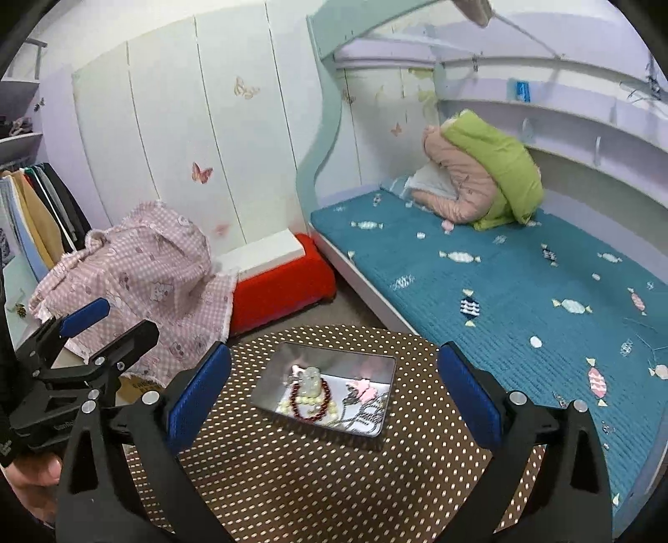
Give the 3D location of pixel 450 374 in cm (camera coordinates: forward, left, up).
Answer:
(9.7, -5.0, -4.4)

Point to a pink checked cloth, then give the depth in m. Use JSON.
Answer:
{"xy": [137, 267], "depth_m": 0.692}

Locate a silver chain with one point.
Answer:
[363,413]

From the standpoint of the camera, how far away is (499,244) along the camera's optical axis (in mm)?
958

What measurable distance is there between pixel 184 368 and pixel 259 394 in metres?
0.710

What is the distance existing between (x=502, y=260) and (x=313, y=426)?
0.972 metres

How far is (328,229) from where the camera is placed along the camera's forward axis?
1.337 m

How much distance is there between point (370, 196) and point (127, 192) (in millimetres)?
1470

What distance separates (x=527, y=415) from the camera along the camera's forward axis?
0.054 metres

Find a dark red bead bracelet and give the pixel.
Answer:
[311, 401]

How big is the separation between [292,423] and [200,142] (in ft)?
4.494

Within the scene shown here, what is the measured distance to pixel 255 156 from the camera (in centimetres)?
126.2

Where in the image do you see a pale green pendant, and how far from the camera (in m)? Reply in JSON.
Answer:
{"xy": [311, 376], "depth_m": 0.320}

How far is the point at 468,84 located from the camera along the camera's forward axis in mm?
1180

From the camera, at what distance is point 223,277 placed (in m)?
1.203

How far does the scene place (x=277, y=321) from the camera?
1443mm

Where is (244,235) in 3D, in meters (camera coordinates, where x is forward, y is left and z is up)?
(1.457, 0.529, 0.215)

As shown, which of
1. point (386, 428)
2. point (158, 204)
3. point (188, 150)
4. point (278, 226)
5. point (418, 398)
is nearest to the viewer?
point (386, 428)

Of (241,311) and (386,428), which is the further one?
(241,311)

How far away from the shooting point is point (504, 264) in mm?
851

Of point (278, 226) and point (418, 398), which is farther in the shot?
point (278, 226)

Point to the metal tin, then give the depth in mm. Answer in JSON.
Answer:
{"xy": [267, 380], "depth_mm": 277}

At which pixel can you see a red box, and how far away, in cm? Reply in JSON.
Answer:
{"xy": [279, 288], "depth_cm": 130.0}
